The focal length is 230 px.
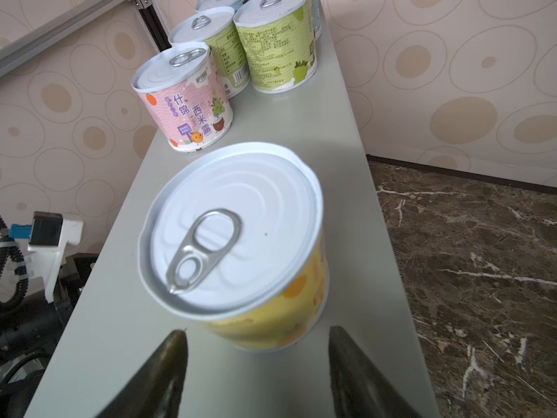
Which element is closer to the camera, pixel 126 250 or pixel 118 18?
pixel 126 250

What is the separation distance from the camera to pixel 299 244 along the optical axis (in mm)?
76

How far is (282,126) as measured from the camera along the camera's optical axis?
0.705ft

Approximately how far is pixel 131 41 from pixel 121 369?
0.787m

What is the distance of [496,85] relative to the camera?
45.1 centimetres

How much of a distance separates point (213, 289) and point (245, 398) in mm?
66

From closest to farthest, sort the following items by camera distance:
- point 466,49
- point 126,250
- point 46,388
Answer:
point 46,388 → point 126,250 → point 466,49

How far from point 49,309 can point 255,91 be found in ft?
1.088

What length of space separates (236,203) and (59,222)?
279 millimetres

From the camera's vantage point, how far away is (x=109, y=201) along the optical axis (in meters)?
0.665

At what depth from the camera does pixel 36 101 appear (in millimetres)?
473

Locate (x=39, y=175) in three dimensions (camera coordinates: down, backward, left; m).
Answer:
(-0.076, -0.506, 0.574)

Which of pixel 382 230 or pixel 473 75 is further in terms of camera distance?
pixel 473 75

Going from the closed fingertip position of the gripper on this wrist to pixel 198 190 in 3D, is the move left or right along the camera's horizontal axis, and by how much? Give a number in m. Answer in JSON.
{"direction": "left", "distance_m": 0.026}

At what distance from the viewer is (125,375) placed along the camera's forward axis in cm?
12.1

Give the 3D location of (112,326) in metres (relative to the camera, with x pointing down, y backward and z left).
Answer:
(0.069, -0.138, 0.105)

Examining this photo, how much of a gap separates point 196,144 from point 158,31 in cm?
66.1

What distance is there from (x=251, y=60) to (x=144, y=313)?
0.750 ft

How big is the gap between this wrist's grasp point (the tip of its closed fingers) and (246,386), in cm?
3.3

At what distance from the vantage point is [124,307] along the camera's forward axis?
5.65 inches

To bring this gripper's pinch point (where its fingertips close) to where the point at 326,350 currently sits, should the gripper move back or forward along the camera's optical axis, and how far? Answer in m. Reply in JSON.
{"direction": "forward", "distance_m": 0.018}

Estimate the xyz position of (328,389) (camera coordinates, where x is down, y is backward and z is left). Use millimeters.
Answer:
(73, -105, -21)

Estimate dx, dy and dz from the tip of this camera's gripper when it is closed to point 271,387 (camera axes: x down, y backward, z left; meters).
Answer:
(0.027, -0.014, -0.006)

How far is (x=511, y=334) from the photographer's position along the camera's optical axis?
15.47 inches

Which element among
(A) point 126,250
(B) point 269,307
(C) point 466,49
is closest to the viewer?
(B) point 269,307

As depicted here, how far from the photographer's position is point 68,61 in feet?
1.656

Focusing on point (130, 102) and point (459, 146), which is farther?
point (130, 102)
